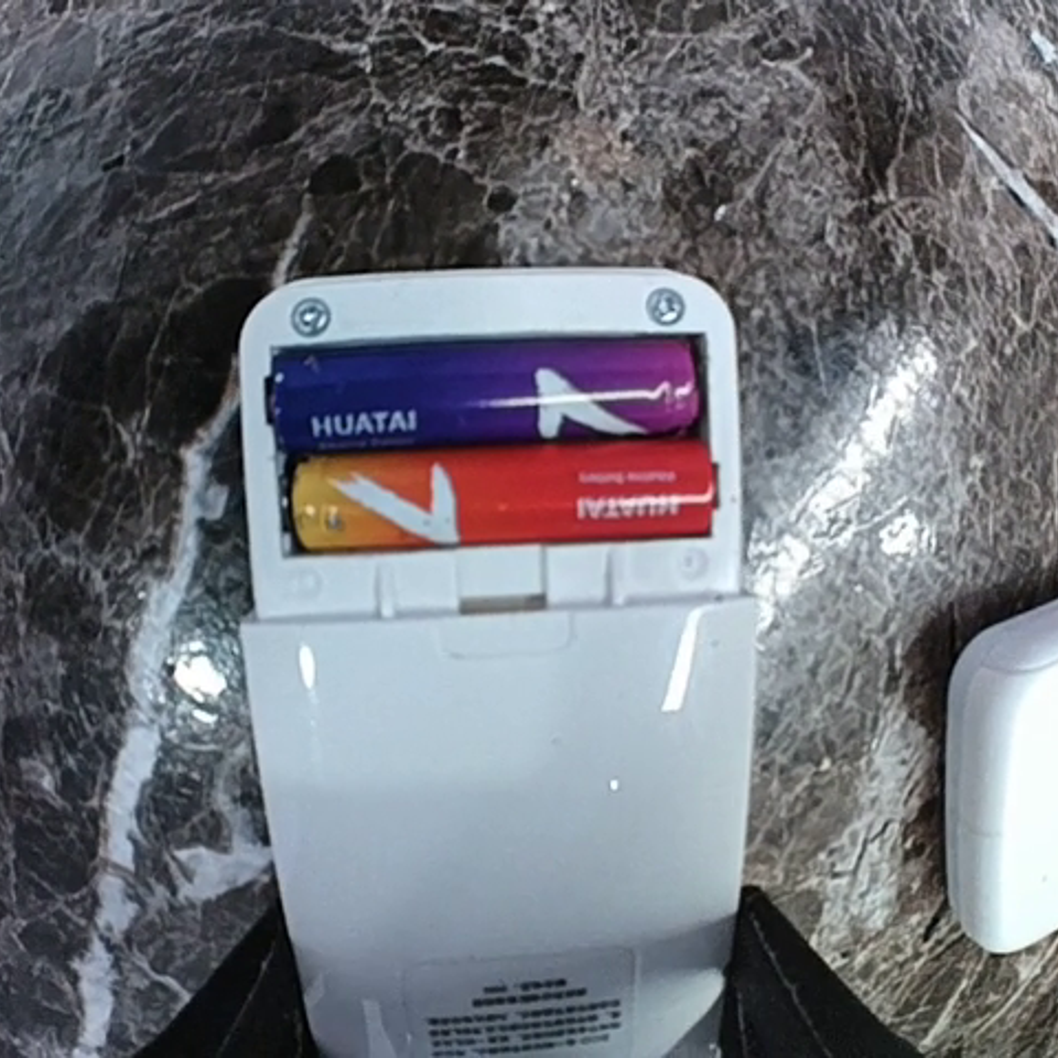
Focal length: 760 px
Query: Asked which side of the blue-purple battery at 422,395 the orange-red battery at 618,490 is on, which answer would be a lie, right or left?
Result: left
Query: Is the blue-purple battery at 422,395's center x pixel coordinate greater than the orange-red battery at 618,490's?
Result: no
